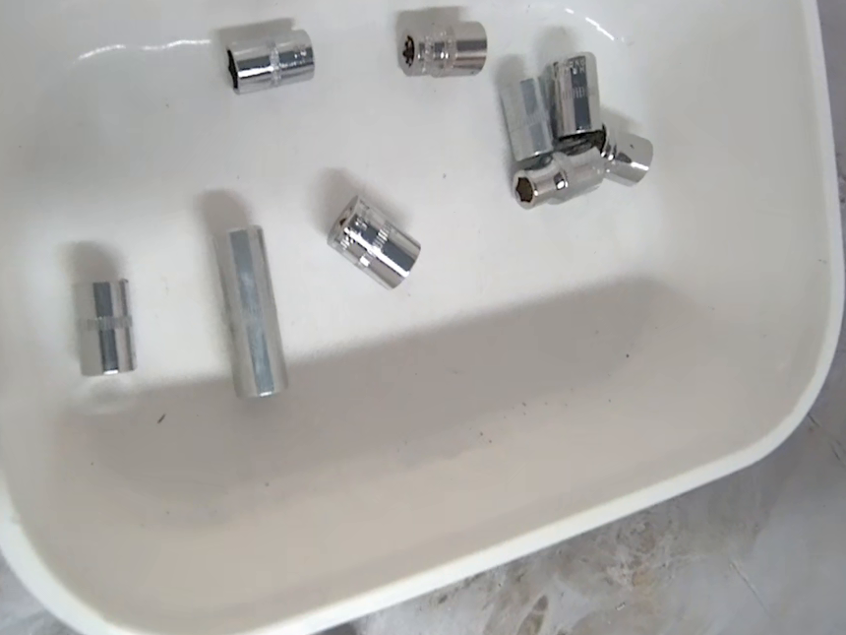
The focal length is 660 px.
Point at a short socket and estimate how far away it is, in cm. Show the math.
Pixel: (366, 234)
Endpoints: (340, 215), (410, 270)
Span in the image = √((410 − 340)² + (270 − 215)²) = 89 px
True span ≈ 2.8 cm
Distance from the camera = focal length × true span ÷ span in the image = 660 × 2.8 ÷ 89 = 20.8 cm
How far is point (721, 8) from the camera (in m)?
0.201
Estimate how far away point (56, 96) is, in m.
0.188
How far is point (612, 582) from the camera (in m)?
0.260
